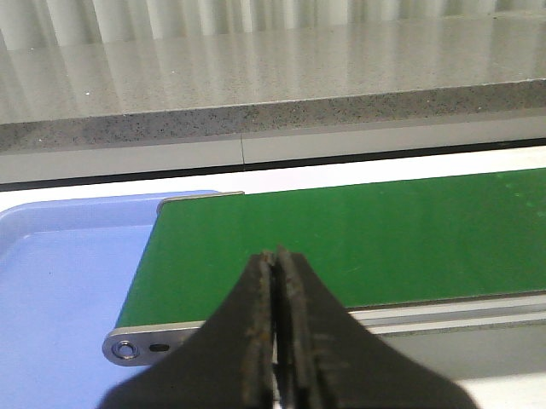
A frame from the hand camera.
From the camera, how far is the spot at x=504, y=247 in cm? Approximately 28.8 cm.
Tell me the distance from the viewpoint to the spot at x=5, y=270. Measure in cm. Approximately 41.0 cm.
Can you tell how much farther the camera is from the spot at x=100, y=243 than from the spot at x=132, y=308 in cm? Approximately 17.6 cm.
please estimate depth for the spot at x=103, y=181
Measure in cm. Approximately 57.2 cm.
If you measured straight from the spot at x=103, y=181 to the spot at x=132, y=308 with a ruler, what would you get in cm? Approximately 35.0 cm.
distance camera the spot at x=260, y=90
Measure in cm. Approximately 57.8 cm.
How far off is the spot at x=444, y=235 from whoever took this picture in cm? Approximately 30.4 cm.
